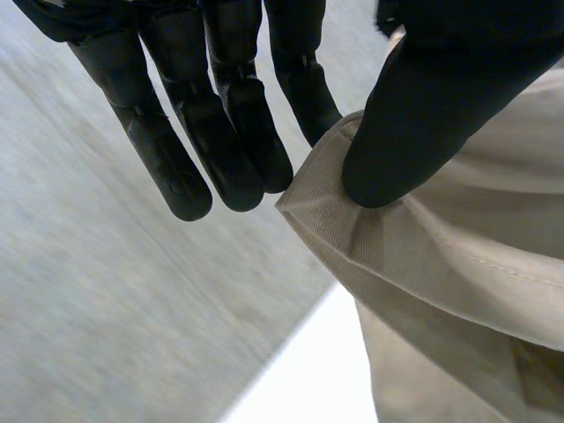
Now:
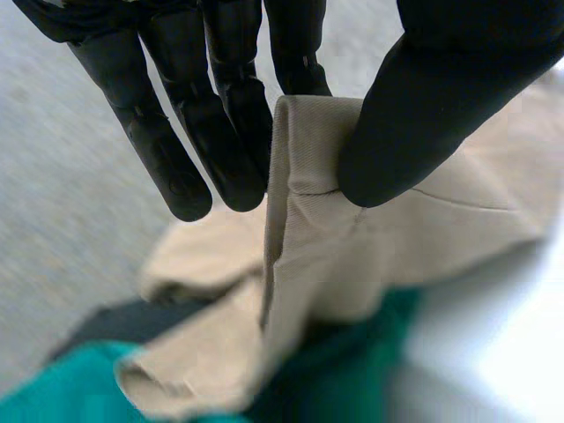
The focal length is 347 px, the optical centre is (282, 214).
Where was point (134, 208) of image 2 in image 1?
[151, 352]
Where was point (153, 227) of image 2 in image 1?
[169, 370]
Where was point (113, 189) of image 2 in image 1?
[132, 335]
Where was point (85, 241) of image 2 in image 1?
[101, 391]
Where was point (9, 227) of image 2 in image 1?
[27, 383]
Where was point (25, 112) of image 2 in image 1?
[57, 266]
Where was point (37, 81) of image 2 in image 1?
[72, 237]
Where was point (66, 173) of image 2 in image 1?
[89, 321]
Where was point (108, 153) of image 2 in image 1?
[130, 299]
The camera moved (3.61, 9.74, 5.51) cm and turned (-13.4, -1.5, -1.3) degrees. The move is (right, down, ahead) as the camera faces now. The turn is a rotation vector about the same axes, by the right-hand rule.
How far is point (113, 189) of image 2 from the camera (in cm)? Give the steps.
Match in image 1: (132, 335)
Lens distortion: small
Without the rotation = (132, 335) rotated by (13.4, 1.5, 1.3) degrees = (148, 246)
Shift in y = 246 - 189 = 57 px
Pixels from centre = 246 - 214 = 32 px
Depth = (focal length * move down - pixels from centre * move ahead) / shift = (347 * 9.74 - 32 * 5.51) / 57 = (3379.78 - 176.32) / 57 = 3203.46 / 57 = 56.2 cm
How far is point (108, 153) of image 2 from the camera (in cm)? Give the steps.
Match in image 1: (130, 299)
Lens distortion: small
Without the rotation = (130, 299) rotated by (13.4, 1.5, 1.3) degrees = (144, 213)
Shift in y = 213 - 153 = 60 px
Pixels from centre = 213 - 214 = -1 px
Depth = (focal length * move down - pixels from centre * move ahead) / shift = (347 * 9.74 - (-1) * 5.51) / 60 = (3379.78 - (-5.51)) / 60 = 3385.29 / 60 = 56.4 cm
